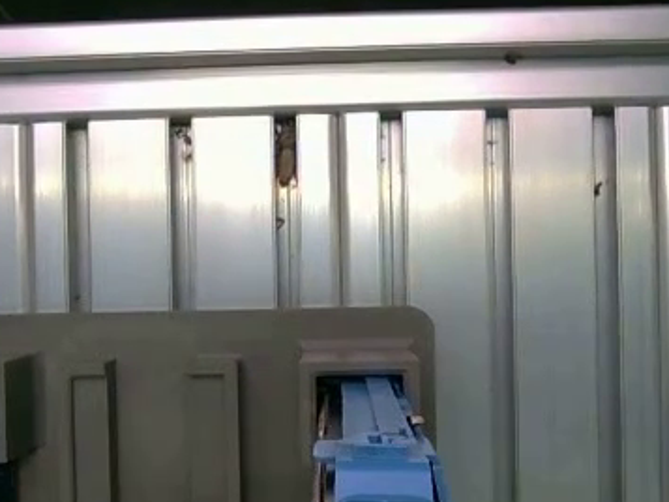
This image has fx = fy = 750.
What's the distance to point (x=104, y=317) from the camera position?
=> 273 mm
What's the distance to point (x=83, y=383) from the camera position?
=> 265 mm
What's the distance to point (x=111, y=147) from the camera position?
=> 284 mm
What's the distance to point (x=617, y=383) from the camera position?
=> 280 mm
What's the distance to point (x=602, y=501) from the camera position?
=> 279 mm
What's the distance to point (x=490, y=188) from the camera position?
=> 282 mm
